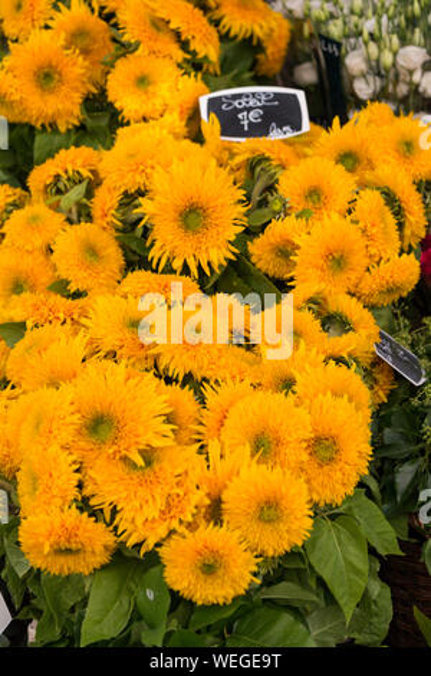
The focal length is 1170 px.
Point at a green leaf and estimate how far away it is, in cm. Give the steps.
Pixel: (339, 560)
Edge pixels: (328, 519), (349, 619)
Size in the image = √((349 - 328)² + (619 - 519)²) = 102 px
Real size ≈ 8.4 cm
Depth = focal length × real size / size in the image = 1170 × 8.4 / 102 = 96.4 cm
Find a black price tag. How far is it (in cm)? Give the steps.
Pixel: (257, 112)
Edge pixels: (201, 110), (308, 114)
Size in the image = √((308 - 201)² + (114 - 110)²) = 107 px
Real size ≈ 11.9 cm
Depth = focal length × real size / size in the image = 1170 × 11.9 / 107 = 130.1 cm
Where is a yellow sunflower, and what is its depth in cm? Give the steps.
Pixel: (193, 216)
Edge pixels: (191, 273), (197, 158)
Size in the image = √((197 - 191)² + (273 - 158)²) = 115 px
Real size ≈ 10.6 cm
Depth = focal length × real size / size in the image = 1170 × 10.6 / 115 = 107.8 cm
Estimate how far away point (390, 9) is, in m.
1.405
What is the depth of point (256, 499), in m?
0.920
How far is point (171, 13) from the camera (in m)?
1.328
